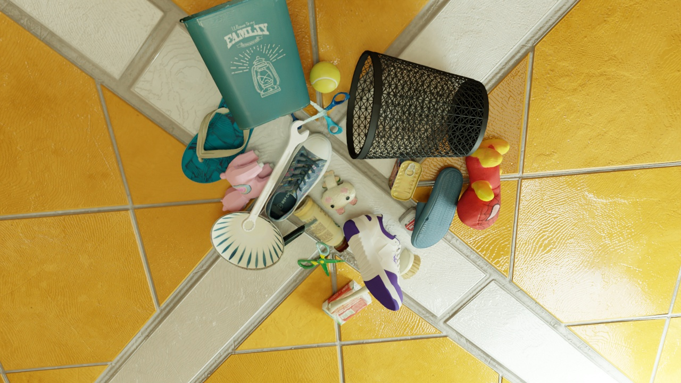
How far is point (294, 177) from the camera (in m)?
1.07
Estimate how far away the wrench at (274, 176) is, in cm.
107.9
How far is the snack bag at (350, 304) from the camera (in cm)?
129.7
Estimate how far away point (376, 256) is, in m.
1.14
